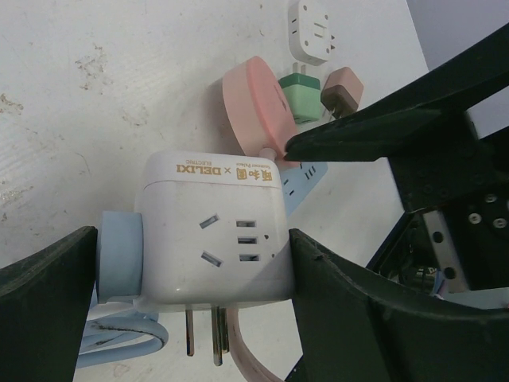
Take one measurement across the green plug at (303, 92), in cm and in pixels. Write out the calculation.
True size ≈ 5.4 cm
Edge pixels: (295, 72), (315, 120)
Size in the image = sqrt((315 - 295)^2 + (120 - 72)^2) = 52 px
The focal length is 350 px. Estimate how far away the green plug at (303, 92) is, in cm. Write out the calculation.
Distance = focal length * true size / size in the image = 350 * 5.4 / 52 = 36.3 cm
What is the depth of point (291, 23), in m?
0.377
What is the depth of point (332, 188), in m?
0.413
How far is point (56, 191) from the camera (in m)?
0.243
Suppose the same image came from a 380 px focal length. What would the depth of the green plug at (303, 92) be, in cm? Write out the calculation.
Distance = focal length * true size / size in the image = 380 * 5.4 / 52 = 39.5 cm
